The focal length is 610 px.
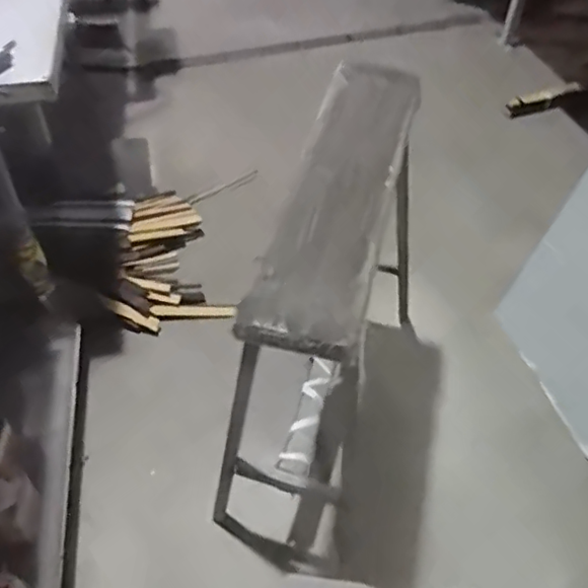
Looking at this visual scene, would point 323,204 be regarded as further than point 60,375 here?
No

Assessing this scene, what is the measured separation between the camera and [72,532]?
1.386 m

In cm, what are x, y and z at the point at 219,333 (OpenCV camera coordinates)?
(-23.4, 12.2, 190.0)

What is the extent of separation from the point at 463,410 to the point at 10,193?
1.398 meters

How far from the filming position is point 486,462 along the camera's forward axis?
1.797m

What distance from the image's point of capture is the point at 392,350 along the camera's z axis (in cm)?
193.4

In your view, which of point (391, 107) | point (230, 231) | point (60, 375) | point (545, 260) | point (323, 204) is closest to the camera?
point (323, 204)

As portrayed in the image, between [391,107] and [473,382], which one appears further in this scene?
[473,382]

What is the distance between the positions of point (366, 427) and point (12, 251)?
1.190m

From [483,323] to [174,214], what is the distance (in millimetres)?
1099

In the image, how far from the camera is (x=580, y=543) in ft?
5.358

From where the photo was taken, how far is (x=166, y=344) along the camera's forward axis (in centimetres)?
184.3

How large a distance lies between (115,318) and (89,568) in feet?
2.179

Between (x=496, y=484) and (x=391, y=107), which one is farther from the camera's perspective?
(x=496, y=484)

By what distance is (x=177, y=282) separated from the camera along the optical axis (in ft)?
6.544

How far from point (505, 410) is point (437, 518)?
0.387m

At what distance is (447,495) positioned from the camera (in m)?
1.828

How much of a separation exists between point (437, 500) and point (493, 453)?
222 mm

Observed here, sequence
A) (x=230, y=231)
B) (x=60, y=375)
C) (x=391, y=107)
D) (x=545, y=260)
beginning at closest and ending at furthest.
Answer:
(x=391, y=107) < (x=60, y=375) < (x=545, y=260) < (x=230, y=231)

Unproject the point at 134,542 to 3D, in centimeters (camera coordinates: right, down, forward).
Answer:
(-40.0, 62.3, 151.7)

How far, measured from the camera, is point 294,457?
4.480 feet

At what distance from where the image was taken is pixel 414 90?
128.5 cm

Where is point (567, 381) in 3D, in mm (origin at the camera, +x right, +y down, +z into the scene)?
(741, 238, 1657)
